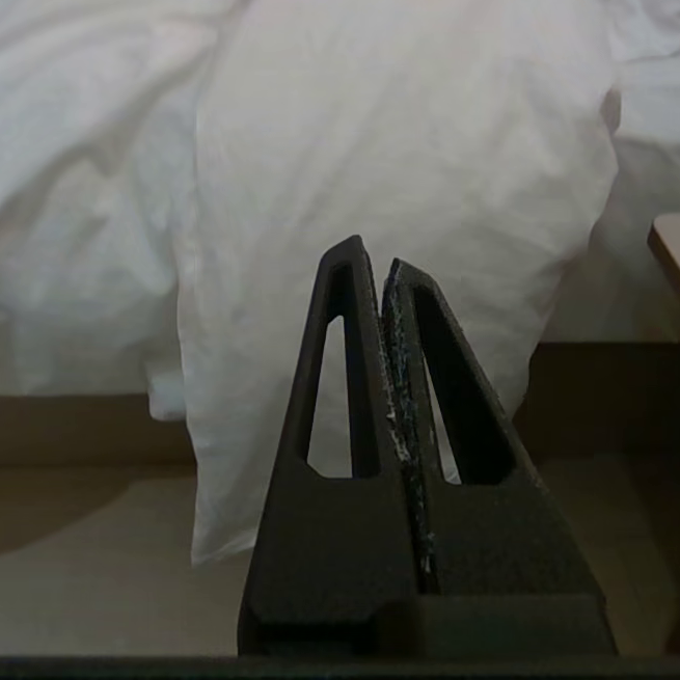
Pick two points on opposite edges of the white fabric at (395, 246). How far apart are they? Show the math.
True size ≈ 29.6 cm
Endpoints: (178, 246), (581, 246)
Size in the image = 581 - 178 = 403 px
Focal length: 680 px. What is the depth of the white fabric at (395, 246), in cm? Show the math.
Distance from the camera = focal length × true size / size in the image = 680 × 29.6 / 403 = 49.9 cm
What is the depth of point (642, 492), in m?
0.89
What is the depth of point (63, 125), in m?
0.51
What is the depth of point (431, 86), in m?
0.49
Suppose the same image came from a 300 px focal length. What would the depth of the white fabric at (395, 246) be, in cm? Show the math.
Distance from the camera = focal length × true size / size in the image = 300 × 29.6 / 403 = 22.0 cm
